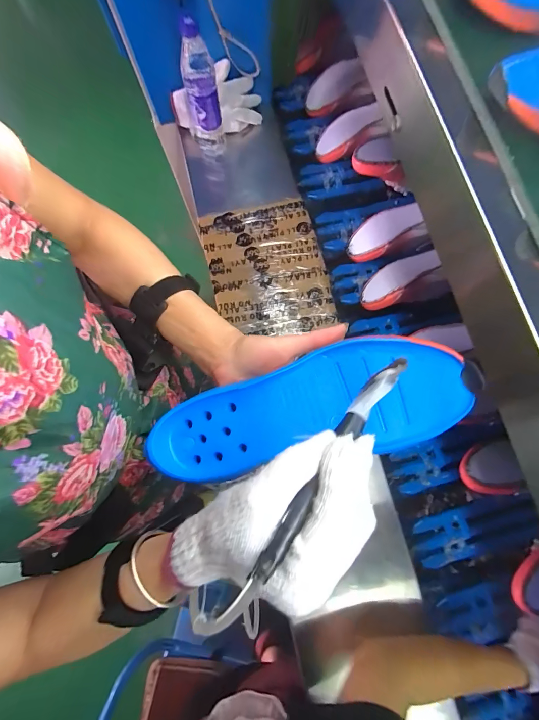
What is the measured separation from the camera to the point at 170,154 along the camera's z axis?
876 millimetres

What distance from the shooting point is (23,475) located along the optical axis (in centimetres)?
18.9

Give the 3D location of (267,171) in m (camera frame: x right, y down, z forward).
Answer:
(0.000, -0.463, 0.835)

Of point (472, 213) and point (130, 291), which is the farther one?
point (472, 213)

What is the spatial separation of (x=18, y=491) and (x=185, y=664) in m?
0.832

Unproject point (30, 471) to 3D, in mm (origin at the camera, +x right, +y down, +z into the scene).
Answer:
(-138, 65, 192)

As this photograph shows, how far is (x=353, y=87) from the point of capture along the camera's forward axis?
795 mm

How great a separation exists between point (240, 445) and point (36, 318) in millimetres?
173

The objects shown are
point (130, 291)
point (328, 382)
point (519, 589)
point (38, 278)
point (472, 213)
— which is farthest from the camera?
point (472, 213)

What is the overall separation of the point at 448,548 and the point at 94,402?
2.178 ft

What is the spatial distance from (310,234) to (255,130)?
0.313m

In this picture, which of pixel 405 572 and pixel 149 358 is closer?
pixel 149 358

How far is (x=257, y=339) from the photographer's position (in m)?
0.310

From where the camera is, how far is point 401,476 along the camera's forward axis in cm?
61.4

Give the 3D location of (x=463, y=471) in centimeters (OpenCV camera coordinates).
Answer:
(33.3, 19.2, 52.0)

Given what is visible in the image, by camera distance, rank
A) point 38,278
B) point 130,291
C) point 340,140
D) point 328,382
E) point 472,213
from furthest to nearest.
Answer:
point 340,140 → point 472,213 → point 130,291 → point 328,382 → point 38,278

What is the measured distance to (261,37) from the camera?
0.745 m

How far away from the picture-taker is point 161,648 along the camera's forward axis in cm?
72.8

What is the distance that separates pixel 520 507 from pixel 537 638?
20.3cm

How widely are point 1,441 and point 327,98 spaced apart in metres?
0.980

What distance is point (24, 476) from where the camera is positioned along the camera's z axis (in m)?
0.189

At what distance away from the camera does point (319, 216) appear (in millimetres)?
765

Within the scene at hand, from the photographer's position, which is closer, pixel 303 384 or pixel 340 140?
pixel 303 384
